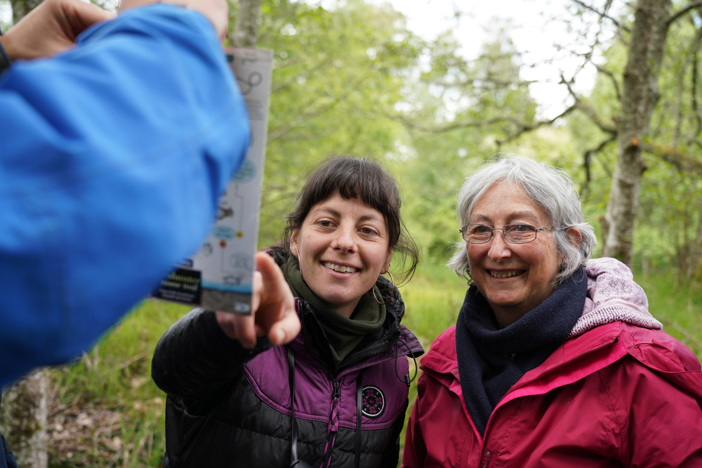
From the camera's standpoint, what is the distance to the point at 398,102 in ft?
31.5

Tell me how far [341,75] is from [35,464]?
7877 millimetres

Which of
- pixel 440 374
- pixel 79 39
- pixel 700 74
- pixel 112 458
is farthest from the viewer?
pixel 700 74

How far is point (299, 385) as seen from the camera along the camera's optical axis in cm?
189

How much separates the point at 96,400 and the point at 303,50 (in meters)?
6.39

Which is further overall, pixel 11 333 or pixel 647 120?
pixel 647 120

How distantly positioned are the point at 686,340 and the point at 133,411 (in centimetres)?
559

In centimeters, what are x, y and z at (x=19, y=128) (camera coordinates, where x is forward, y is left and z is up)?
(52, 37, 12)

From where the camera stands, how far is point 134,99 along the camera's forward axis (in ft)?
1.87

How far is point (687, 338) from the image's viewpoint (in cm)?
495

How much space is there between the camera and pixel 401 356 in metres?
2.26

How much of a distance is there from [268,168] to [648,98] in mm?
6724

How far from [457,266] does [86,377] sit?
3.52m

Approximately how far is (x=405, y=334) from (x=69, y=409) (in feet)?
10.9

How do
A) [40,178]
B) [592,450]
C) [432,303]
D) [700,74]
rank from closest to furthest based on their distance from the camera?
[40,178]
[592,450]
[432,303]
[700,74]

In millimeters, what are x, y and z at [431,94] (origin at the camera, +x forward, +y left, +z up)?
(24188, -4231, 7310)

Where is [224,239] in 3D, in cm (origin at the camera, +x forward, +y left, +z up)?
(94, 26, -1)

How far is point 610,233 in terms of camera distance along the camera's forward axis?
15.3 ft

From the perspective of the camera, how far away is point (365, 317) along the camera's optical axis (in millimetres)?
2238

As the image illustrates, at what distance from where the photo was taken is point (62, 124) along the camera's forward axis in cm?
53

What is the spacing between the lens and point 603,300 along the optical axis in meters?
1.99

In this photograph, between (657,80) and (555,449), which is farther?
(657,80)

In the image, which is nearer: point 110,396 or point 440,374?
point 440,374
